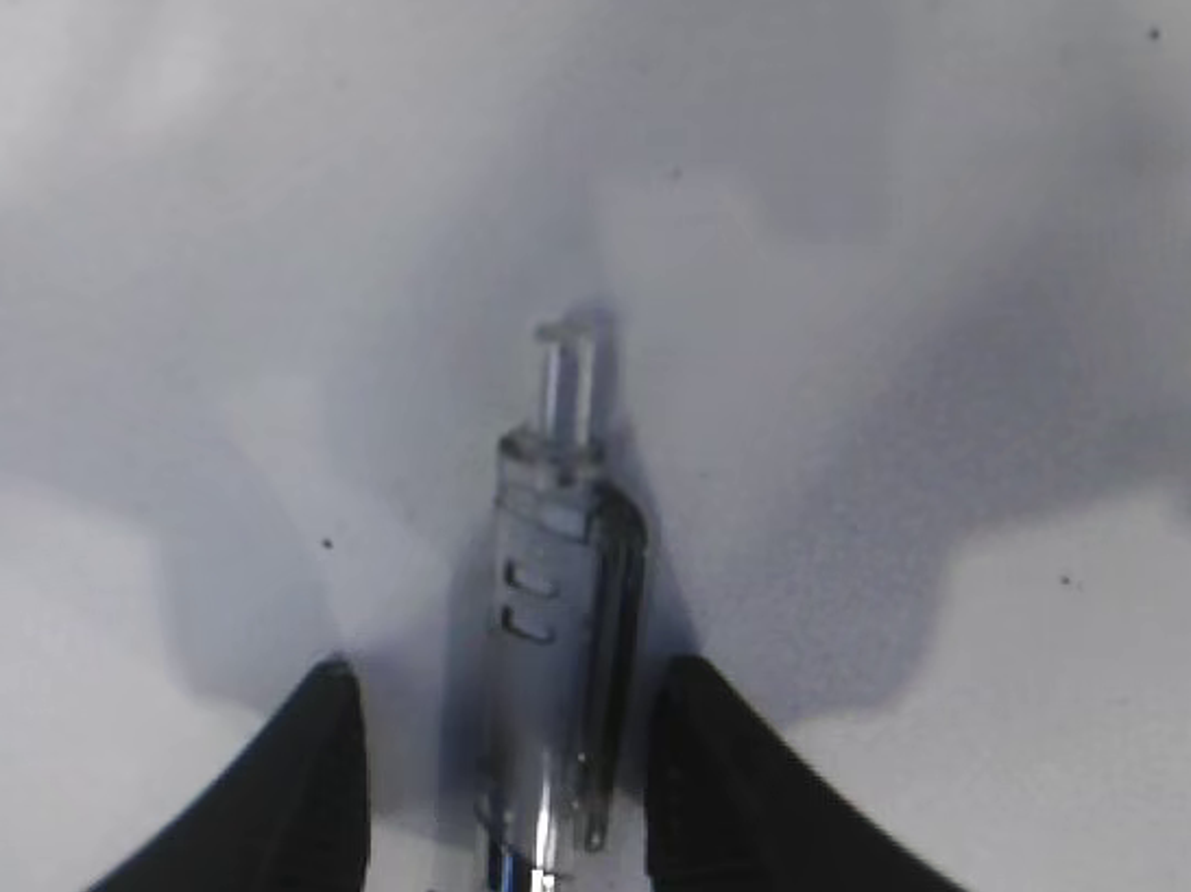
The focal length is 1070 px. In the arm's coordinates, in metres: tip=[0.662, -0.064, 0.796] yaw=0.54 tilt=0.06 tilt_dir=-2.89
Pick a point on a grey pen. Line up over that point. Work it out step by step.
Grey pen: pixel (568, 535)
Spot straight below the gripper: (501, 691)
Gap right in the picture ~ 0.007 m
Gap up in the picture ~ 0.024 m
Picture right, in the arm's axes = (cos(yaw), sin(yaw)) = (cos(0.54), sin(0.54)) = (0.858, 0.514)
Picture up, in the arm's axes = (-sin(yaw), cos(yaw)) = (-0.514, 0.858)
Move = gap right * picture right + gap up * picture up = 0.007 * (0.858, 0.514) + 0.024 * (-0.514, 0.858) = (-0.006, 0.024) m
Goal = tip + move = (0.662, -0.064) + (-0.006, 0.024) = (0.656, -0.040) m
Distance to move = sqrt((-0.006)**2 + 0.024**2) = 0.025 m
Lined up before the move (within 0.02 m)? 0.025 >= 0.02, so no
